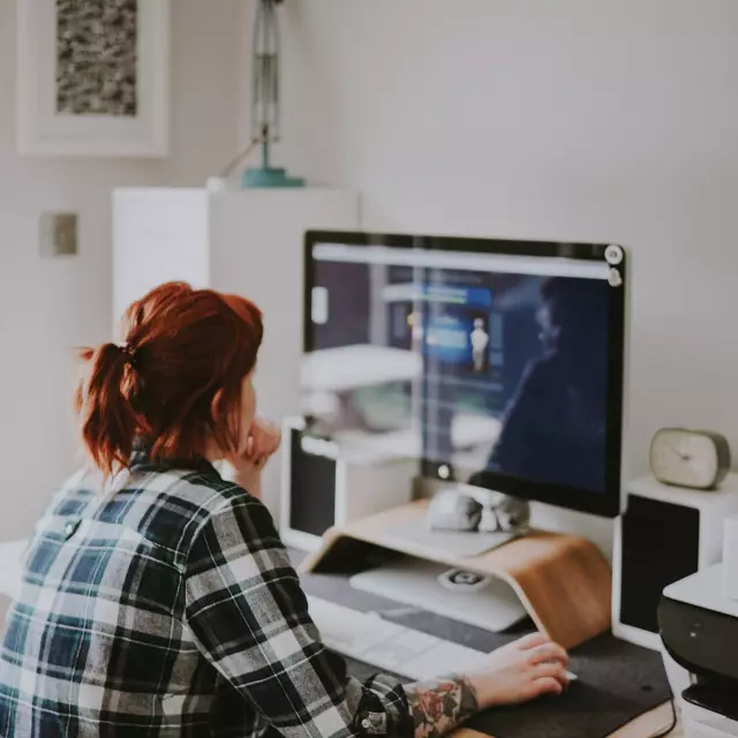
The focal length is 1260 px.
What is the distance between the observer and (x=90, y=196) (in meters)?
2.67

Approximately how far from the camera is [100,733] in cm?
142

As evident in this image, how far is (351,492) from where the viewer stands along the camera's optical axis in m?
2.27

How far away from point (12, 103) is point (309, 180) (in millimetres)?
621

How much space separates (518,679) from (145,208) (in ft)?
4.20

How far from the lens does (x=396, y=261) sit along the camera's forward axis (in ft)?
7.04

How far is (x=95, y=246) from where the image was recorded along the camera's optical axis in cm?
270

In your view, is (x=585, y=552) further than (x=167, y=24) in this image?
No

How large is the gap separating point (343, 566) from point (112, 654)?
85cm

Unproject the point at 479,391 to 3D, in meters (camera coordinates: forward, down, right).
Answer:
(2.04, 0.04, 0.18)

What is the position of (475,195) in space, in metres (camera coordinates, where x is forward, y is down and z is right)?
(2.33, -0.32, 0.20)

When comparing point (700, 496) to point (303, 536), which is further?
point (303, 536)

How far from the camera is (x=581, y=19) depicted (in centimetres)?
213

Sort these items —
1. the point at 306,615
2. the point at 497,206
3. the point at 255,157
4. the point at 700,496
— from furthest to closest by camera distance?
the point at 255,157
the point at 497,206
the point at 700,496
the point at 306,615

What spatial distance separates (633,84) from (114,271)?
3.76ft

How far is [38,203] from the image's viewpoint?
2.59 metres

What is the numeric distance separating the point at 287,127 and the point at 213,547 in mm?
1497

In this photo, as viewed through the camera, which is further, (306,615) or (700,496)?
(700,496)

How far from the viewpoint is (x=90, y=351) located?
1.49 m

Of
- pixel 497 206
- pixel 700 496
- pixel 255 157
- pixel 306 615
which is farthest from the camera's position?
pixel 255 157

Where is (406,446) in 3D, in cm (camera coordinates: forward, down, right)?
(217, 13, 6)

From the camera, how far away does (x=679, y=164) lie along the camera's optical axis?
6.62ft

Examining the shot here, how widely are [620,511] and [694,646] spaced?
14.5 inches
